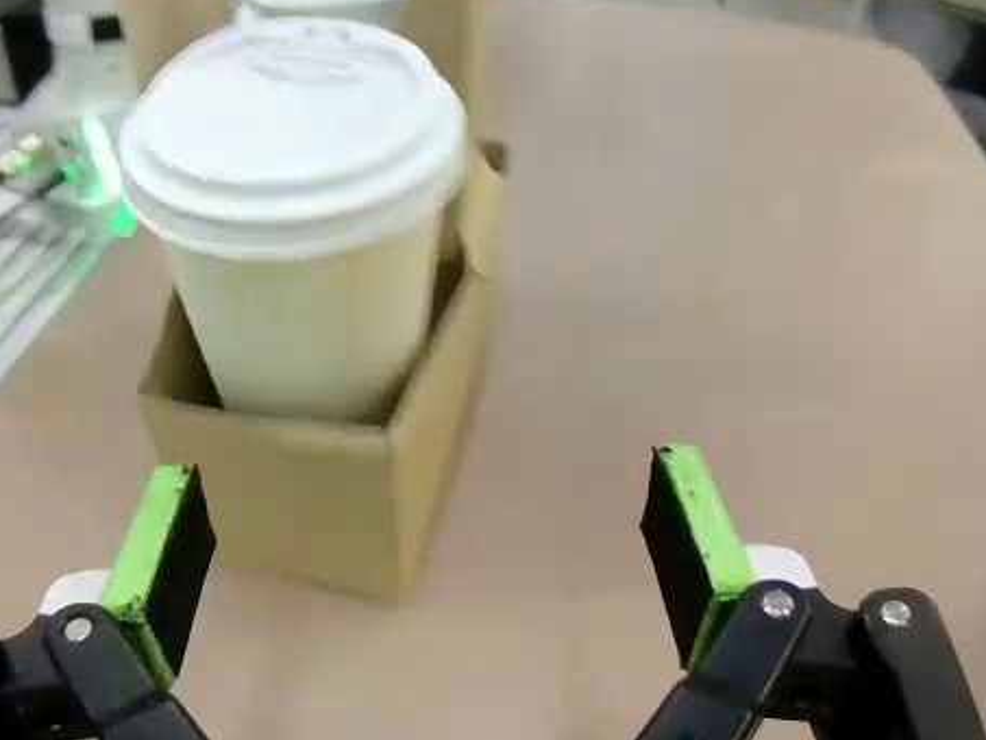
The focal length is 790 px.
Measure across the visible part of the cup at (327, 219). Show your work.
True size ≈ 8.2 cm
Endpoints: (129, 202), (441, 229)
Size in the image = sqrt((441 - 129)^2 + (229 - 202)^2) = 313 px
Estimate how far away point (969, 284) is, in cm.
38.8
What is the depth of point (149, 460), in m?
0.322
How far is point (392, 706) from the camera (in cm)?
23.5
